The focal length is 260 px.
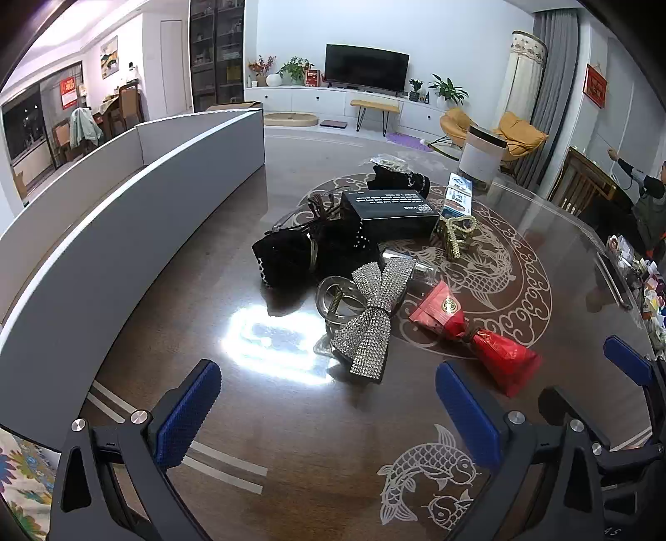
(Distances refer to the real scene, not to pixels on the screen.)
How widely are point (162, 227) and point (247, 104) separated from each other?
277.7 cm

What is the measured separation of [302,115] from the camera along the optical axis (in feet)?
7.607

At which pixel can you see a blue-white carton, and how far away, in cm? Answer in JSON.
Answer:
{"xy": [458, 198], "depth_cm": 33.1}

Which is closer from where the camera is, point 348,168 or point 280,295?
point 280,295

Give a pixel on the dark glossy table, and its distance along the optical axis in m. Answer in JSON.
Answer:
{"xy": [291, 437], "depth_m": 0.151}

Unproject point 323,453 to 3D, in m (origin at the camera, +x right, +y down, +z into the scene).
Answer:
(-0.002, 0.111, 0.145)

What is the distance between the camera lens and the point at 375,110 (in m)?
2.111

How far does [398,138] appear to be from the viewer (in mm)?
2155

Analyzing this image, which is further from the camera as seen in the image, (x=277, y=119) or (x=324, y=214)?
(x=277, y=119)

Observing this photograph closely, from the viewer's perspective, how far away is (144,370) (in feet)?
0.548

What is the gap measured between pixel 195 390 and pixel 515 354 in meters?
0.220

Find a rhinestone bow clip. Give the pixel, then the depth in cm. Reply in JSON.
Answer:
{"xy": [373, 314], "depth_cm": 14.5}

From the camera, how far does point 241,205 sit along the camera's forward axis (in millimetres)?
318

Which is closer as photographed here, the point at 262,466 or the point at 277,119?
the point at 262,466

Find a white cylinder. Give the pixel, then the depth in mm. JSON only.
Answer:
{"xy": [479, 160], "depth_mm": 384}

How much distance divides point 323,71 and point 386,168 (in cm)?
282.8

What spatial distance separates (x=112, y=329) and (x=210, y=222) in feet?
0.580

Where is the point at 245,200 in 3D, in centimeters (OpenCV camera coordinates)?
(-11.1, -12.0, 32.5)

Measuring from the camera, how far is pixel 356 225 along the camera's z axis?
8.64 inches

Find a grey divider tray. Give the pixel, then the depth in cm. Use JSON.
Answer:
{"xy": [137, 200], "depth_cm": 17.1}

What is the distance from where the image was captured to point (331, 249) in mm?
217

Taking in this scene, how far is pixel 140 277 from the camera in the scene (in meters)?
0.202

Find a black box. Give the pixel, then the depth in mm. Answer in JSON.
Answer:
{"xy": [389, 212], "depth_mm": 264}
